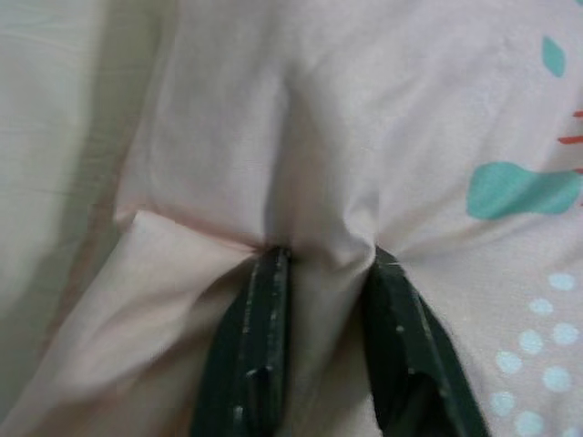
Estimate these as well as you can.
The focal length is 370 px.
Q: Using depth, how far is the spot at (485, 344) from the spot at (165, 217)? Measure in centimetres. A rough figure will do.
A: roughly 9 centimetres
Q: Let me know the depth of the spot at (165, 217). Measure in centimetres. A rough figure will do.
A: roughly 10 centimetres
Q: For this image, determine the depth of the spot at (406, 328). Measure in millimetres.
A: roughly 74 millimetres
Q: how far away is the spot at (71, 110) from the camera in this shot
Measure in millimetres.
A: roughly 181 millimetres
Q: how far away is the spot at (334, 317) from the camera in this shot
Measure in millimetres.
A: roughly 87 millimetres
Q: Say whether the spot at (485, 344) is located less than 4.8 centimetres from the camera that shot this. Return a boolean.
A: false
